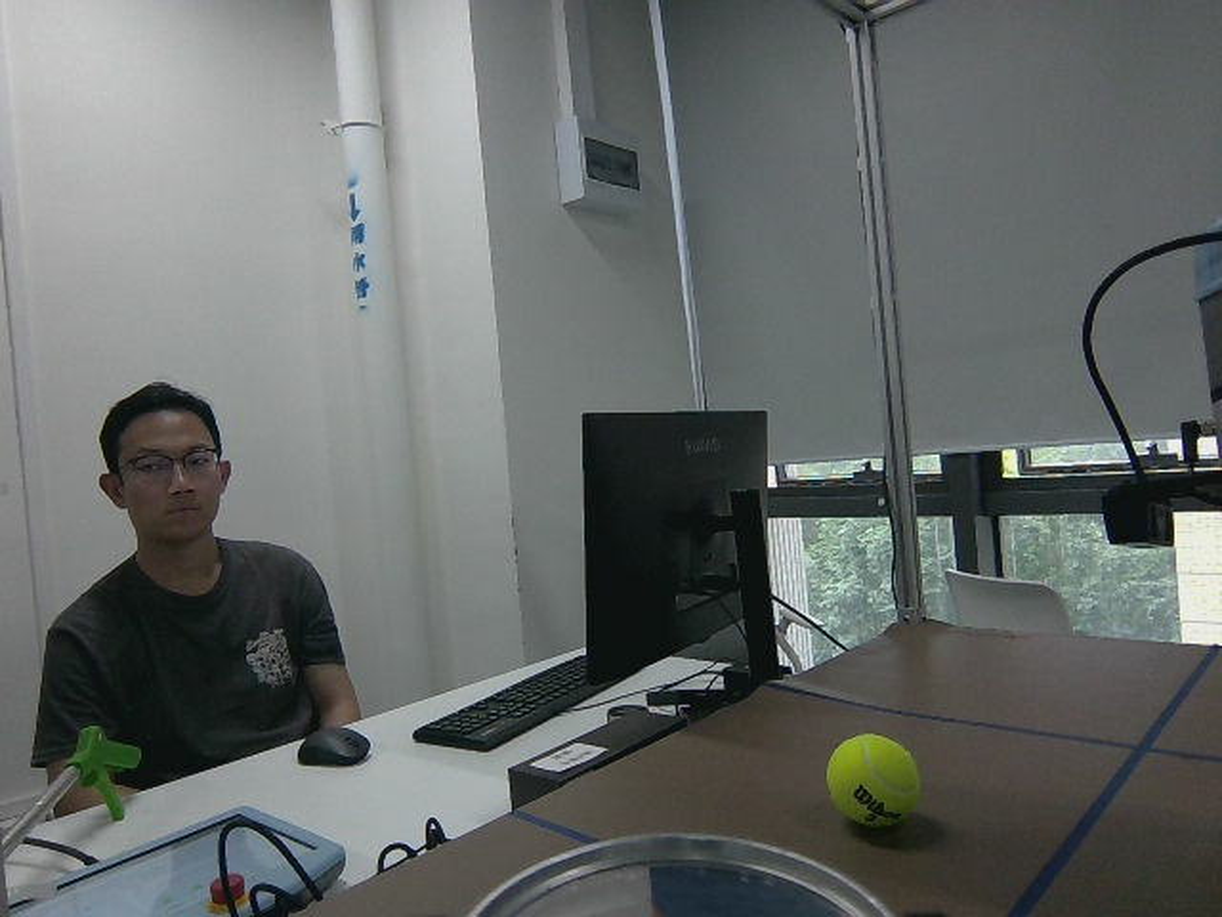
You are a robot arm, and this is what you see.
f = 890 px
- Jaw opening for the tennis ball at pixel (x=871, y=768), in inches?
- 2.6 in.
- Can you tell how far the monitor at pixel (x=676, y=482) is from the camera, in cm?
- 117.3 cm.
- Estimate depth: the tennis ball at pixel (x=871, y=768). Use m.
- 0.660 m.
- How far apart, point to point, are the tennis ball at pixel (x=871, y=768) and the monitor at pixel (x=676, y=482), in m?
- 0.561 m.
